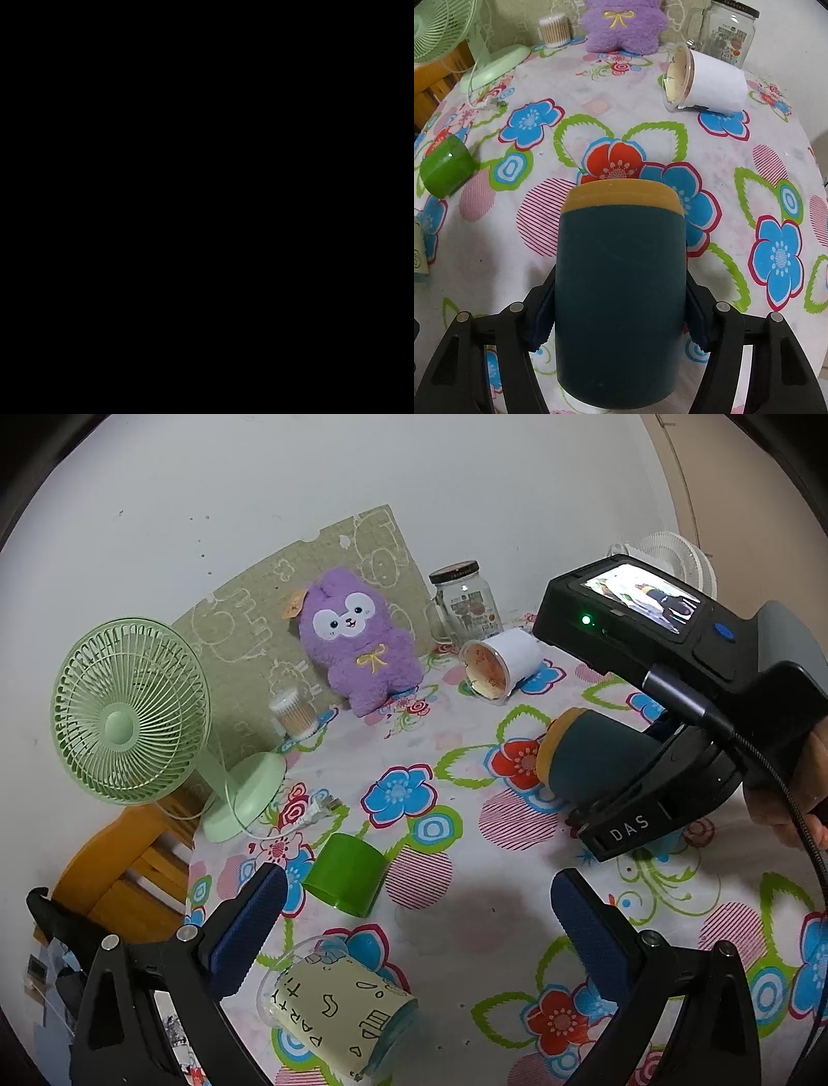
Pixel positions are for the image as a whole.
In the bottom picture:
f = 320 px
Set the gripper width for the green cup located at (348, 875): how wide is it in cm? Leave out the unit.

5.2

What is the depth value of the teal cup located at (596, 761) in cm? Leave out the unit.

16.8

Depth to the swab tub located at (295, 714), please. Give it in cm. Leave out the unit.

45.8

Depth-wise, the green cup located at (348, 875) or the purple plush located at (362, 641): which comes first?

green cup

Estimate the distance from the camera to the white cup located at (498, 663). Give it in cm. Leave out the unit.

32.2

